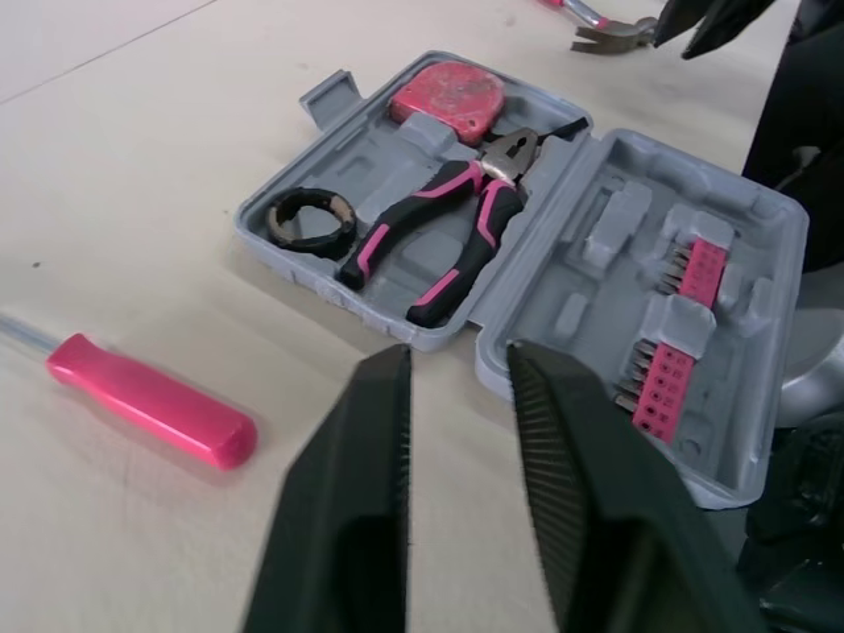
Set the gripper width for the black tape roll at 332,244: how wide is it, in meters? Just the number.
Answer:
0.044
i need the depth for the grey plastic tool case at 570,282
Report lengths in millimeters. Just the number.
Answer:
250
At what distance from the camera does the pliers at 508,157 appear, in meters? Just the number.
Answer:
0.297
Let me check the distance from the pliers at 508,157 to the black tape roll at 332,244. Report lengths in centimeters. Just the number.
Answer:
11.9
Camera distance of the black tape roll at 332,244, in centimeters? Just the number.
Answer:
25.1
